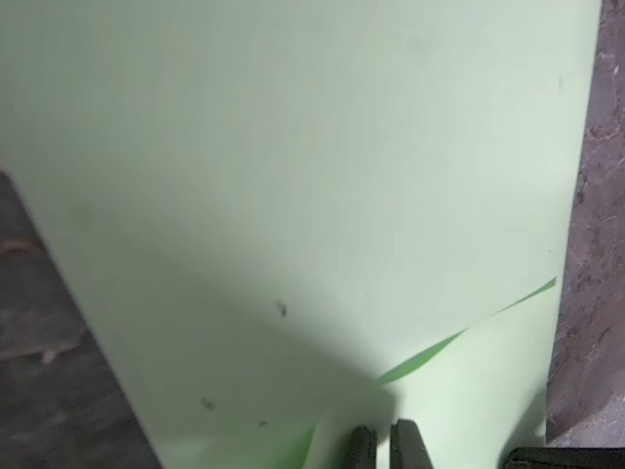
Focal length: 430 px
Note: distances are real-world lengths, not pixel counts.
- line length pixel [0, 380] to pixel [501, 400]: 0.112 m
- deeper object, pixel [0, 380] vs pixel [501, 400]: pixel [501, 400]
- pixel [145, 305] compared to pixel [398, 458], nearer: pixel [145, 305]
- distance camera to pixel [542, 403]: 0.132 m
